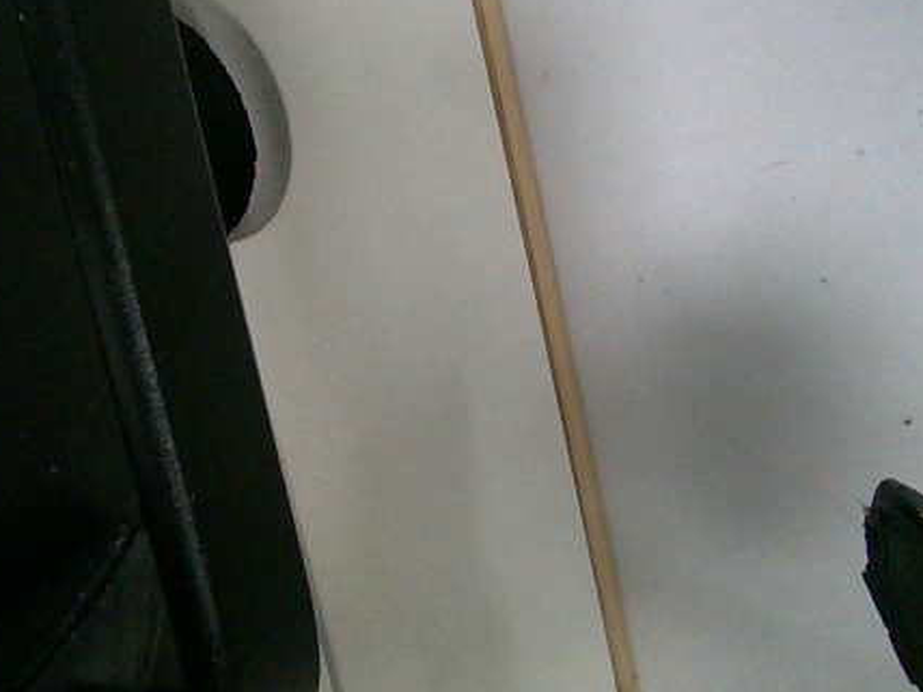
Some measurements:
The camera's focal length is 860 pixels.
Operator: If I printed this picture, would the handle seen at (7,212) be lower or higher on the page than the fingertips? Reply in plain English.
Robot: The handle seen at (7,212) is higher in the picture.
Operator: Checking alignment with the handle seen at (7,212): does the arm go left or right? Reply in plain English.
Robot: Horizontally, the handle seen at (7,212) is offset from the gripper to the left.
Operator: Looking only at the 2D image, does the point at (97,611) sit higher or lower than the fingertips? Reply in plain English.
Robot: In the 2D image, the point at (97,611) appears lower than the fingertips.
